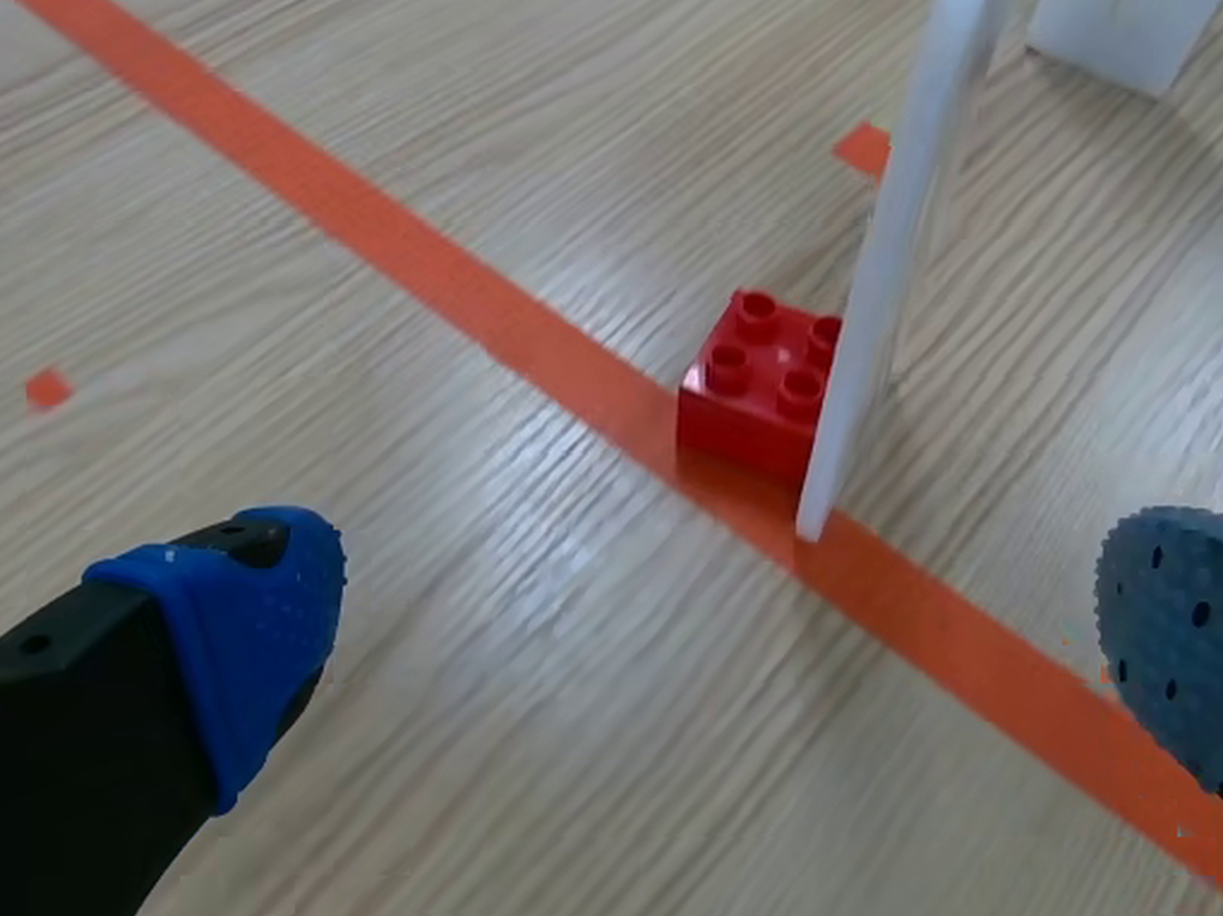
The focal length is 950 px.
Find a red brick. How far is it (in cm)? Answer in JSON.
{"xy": [766, 384], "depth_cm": 19.6}
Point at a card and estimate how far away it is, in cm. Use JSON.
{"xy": [919, 183], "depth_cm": 13.1}
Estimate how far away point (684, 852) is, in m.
0.17
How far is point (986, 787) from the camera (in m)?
0.17
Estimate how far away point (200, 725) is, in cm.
9.1
